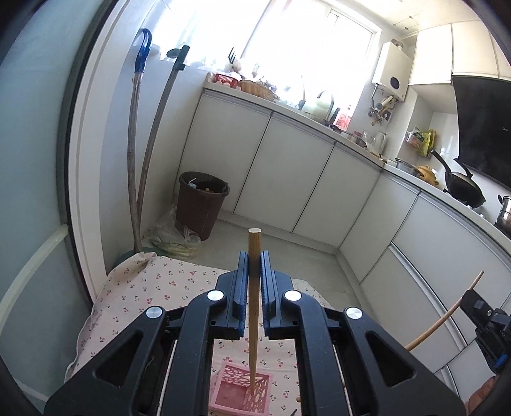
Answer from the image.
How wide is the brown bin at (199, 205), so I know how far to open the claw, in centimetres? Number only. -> 21.3
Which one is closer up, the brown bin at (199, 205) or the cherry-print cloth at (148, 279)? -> cherry-print cloth
